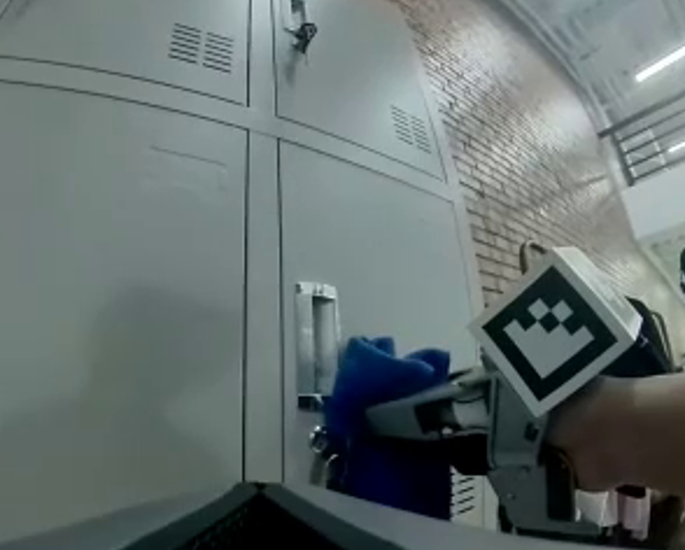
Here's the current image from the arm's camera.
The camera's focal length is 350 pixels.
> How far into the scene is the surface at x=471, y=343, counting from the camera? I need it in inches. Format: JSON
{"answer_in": 16.4}
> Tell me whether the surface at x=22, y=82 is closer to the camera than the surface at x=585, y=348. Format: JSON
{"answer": false}
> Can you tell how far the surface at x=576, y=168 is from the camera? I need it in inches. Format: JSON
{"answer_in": 135.4}
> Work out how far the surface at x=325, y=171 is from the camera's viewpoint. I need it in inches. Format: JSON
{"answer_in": 14.2}
